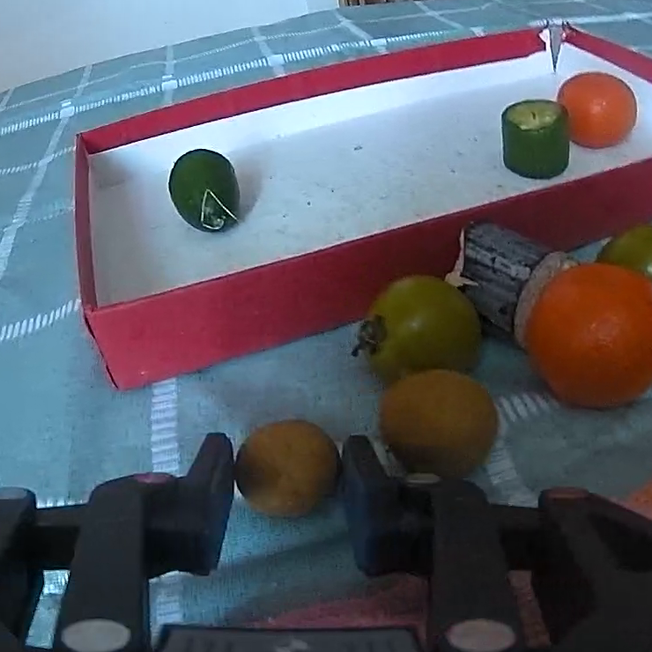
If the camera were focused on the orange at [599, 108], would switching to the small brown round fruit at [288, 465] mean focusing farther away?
No
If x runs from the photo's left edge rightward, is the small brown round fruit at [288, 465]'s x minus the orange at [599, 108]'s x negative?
Yes
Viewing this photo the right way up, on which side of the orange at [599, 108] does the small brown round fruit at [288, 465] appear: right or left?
Left
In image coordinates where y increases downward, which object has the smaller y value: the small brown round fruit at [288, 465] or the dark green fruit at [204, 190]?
The dark green fruit
